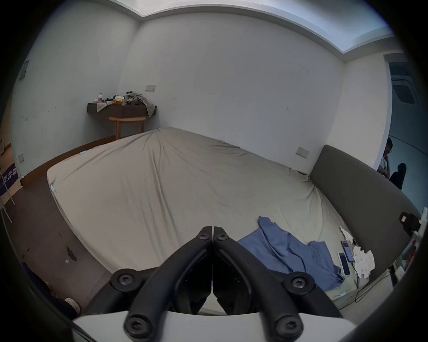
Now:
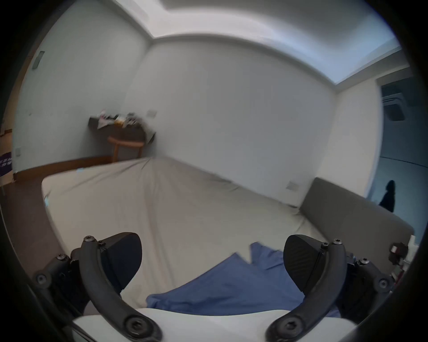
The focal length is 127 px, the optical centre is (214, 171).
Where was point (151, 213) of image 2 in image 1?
[157, 182]
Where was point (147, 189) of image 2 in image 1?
[152, 159]
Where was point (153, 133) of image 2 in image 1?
[154, 107]
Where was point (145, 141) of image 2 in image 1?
[147, 115]
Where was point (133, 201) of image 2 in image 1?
[138, 172]
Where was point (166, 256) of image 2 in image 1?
[173, 223]
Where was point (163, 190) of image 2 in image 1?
[169, 159]
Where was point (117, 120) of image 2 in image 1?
[116, 99]
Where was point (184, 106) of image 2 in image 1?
[184, 76]
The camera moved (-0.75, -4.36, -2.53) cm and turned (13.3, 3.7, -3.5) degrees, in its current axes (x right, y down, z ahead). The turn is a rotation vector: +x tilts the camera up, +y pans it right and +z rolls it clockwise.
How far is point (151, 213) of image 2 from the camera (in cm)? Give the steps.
Same point in image 1: (157, 182)
Lens distortion: too large to triangulate
Estimated depth ≈ 53.5 cm
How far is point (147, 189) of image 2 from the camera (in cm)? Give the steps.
Same point in image 1: (152, 159)
Lens distortion: too large to triangulate
Estimated depth ≈ 71.5 cm
